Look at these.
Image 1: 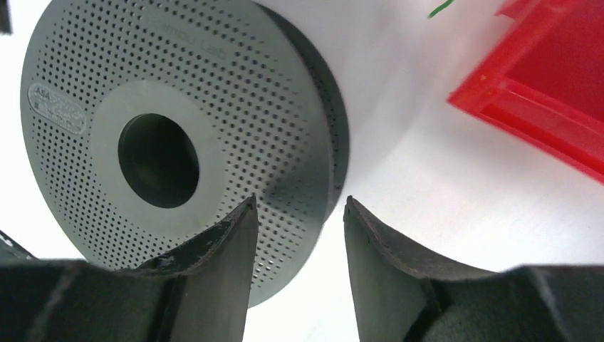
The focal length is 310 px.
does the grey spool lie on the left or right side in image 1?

Left

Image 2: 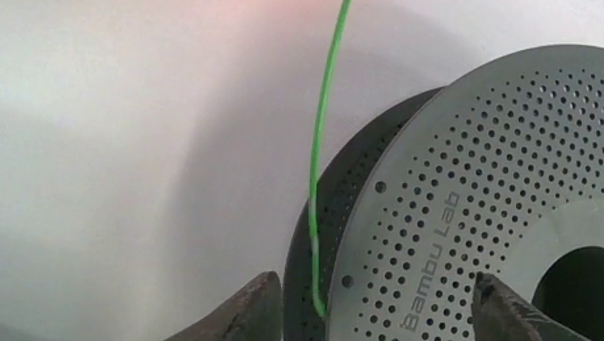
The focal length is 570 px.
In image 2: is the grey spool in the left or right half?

Right

